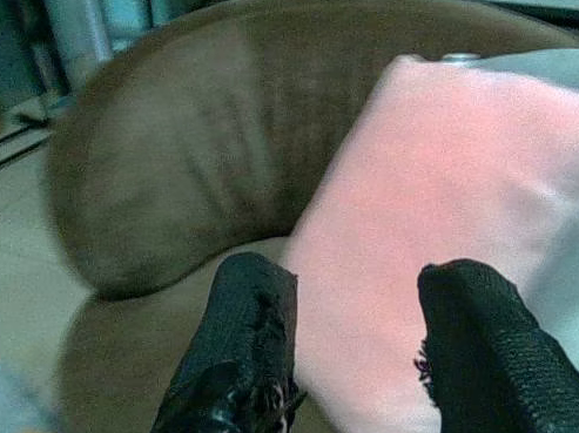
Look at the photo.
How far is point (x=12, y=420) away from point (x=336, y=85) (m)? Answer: approx. 0.61 m
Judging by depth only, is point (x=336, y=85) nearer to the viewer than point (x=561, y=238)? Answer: nope
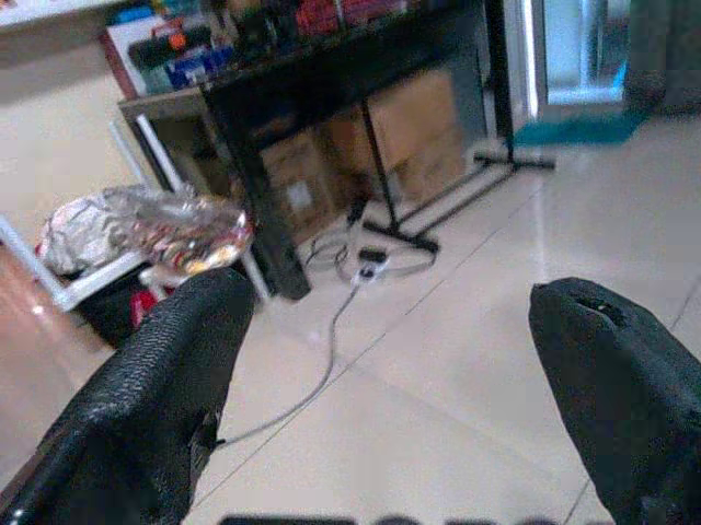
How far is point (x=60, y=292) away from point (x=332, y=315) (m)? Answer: approx. 0.80 m
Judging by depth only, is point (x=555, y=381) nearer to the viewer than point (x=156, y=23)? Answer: yep
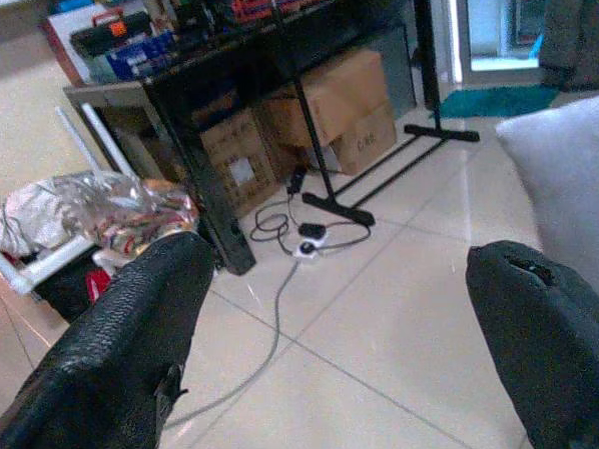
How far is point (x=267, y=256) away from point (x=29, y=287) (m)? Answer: approx. 0.76 m
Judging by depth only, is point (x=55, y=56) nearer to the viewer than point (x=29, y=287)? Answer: nope
